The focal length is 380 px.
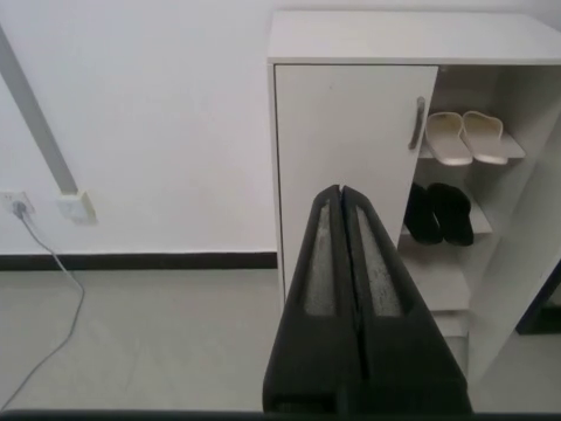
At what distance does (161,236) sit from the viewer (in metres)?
1.246

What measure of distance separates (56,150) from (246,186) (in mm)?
493

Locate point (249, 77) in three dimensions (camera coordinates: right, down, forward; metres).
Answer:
(-0.071, -0.308, 0.906)

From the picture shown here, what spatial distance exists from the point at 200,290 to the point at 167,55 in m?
0.718

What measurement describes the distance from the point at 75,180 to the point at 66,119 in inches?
7.44

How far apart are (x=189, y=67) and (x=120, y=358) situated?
80.3 cm

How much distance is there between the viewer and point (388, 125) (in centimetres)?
64.5

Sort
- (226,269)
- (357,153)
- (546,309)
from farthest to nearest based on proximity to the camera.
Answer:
(226,269) → (546,309) → (357,153)

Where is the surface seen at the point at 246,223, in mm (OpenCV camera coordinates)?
(-105, 41, 1201)

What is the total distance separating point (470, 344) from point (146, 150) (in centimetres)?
104.0

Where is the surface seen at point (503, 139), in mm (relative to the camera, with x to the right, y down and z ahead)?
(495, -158, 821)

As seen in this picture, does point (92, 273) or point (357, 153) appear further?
point (92, 273)

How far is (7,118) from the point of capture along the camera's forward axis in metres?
1.000

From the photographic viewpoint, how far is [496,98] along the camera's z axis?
903 millimetres

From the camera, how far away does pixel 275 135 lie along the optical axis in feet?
2.134

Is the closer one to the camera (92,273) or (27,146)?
(27,146)

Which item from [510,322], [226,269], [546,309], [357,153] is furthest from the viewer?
[226,269]

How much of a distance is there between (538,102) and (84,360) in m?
1.284

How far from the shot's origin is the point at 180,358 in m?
1.095

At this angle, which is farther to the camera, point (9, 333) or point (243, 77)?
point (9, 333)

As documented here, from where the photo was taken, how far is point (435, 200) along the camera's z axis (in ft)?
3.153

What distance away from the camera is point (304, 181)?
719 mm

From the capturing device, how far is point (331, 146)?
0.671 meters
